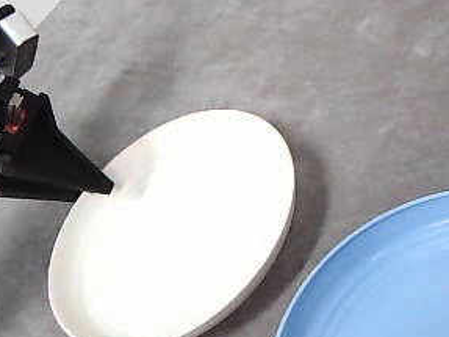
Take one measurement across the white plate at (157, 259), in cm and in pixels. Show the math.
True size ≈ 19.4 cm
Edge pixels: (71, 335), (276, 130)
Apparent size = √((276 - 71)² + (335 - 130)²) = 290 px
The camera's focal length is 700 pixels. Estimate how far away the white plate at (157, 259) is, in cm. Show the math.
Depth = focal length × true size / apparent size = 700 × 19.4 / 290 = 46.8 cm
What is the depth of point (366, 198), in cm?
44.1
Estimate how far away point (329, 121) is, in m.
0.50
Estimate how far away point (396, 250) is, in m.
0.39
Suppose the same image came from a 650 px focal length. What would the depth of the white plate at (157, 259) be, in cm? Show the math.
Depth = focal length × true size / apparent size = 650 × 19.4 / 290 = 43.5 cm
